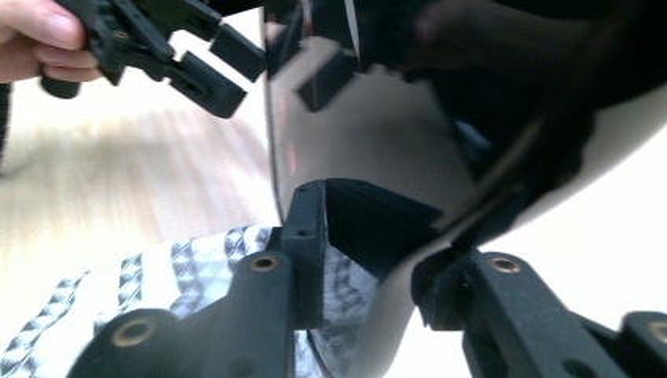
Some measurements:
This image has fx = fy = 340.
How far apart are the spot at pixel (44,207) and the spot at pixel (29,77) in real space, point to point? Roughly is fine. 4 inches
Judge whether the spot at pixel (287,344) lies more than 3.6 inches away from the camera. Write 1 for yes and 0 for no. 0
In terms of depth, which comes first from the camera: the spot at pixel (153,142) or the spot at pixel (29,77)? the spot at pixel (29,77)
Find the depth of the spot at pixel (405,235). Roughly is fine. 3 inches
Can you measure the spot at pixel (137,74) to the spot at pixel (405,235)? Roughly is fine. 16 inches
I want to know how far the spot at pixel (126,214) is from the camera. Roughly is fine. 10 inches
